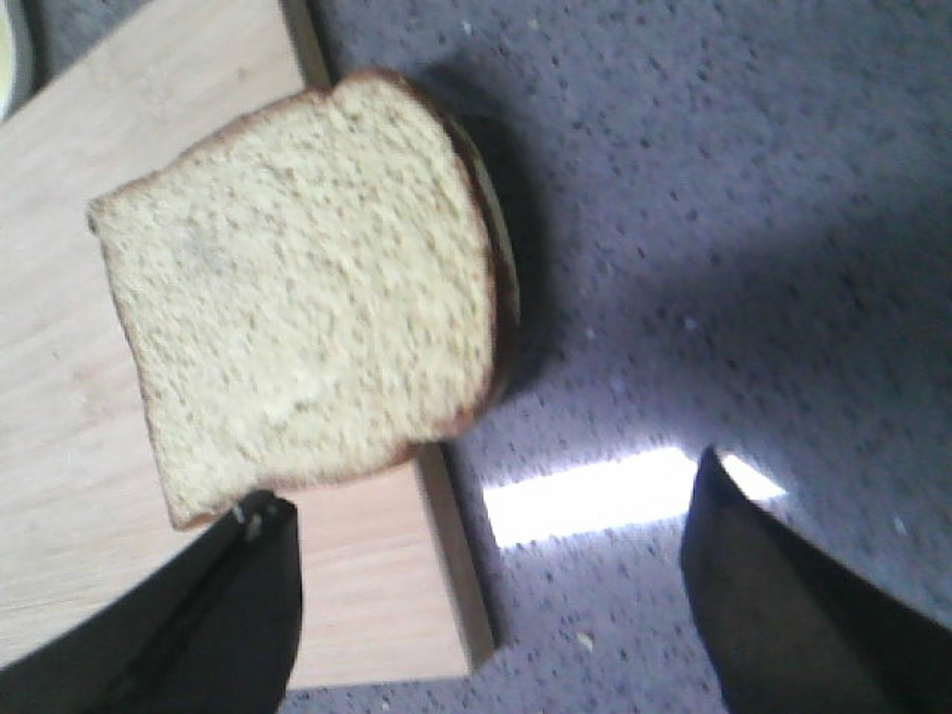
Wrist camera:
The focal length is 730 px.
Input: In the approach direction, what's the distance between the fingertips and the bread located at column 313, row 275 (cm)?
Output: About 11.3 centimeters, forward only.
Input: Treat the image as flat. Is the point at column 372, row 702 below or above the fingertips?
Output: In the image, the point at column 372, row 702 is below the fingertips.
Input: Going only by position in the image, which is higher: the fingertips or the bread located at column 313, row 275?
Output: In the image, the bread located at column 313, row 275 appears higher than the fingertips.
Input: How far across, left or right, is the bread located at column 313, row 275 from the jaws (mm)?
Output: From here, 51 millimeters to the left.
